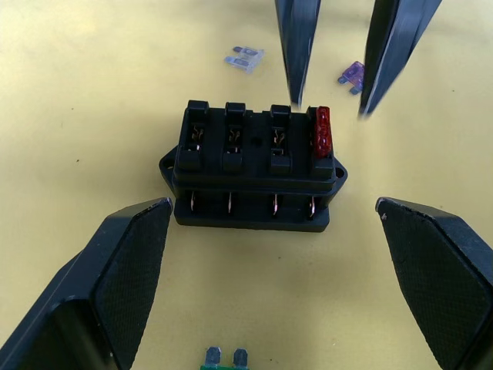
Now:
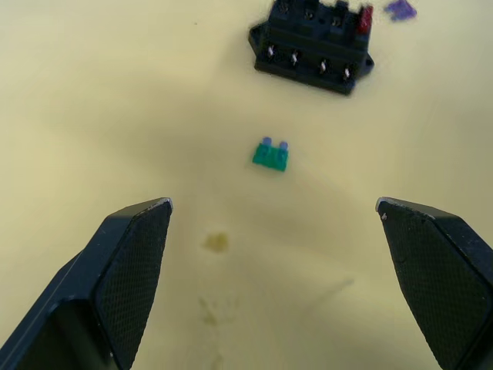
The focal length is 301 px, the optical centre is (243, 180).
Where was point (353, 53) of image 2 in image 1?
[317, 184]
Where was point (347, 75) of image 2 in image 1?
[314, 209]
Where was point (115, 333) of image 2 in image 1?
on the gripper
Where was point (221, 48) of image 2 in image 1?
[123, 203]
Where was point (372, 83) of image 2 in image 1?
[351, 199]
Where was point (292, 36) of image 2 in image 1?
[217, 178]
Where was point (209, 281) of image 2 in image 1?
out of view
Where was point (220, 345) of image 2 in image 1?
out of view
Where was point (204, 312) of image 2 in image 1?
out of view
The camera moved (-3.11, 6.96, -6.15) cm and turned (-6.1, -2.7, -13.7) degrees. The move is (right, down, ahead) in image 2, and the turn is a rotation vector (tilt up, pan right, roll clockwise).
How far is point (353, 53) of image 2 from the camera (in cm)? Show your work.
In image 1: (317, 184)
Lens distortion: small
With the camera's turn undone = (317, 184) rotated by (6.1, 2.7, 13.7) degrees = (333, 171)
Shift in y = 171 - 53 = 118 px
Pixels from centre = 171 - 180 = -9 px
Depth = (focal length * move down - pixels from centre * move ahead) / shift = (301 * 6.96 - (-9) * (-6.15)) / 118 = (2094.96 - 55.35) / 118 = 2039.61 / 118 = 17.3 cm
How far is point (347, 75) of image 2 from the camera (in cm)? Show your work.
In image 1: (314, 209)
Lens distortion: small
With the camera's turn undone = (314, 209) rotated by (6.1, 2.7, 13.7) degrees = (323, 195)
Shift in y = 195 - 75 = 120 px
Pixels from centre = 195 - 180 = 15 px
Depth = (focal length * move down - pixels from centre * move ahead) / shift = (301 * 6.96 - 15 * (-6.15)) / 120 = (2094.96 - (-92.25)) / 120 = 2187.21 / 120 = 18.2 cm
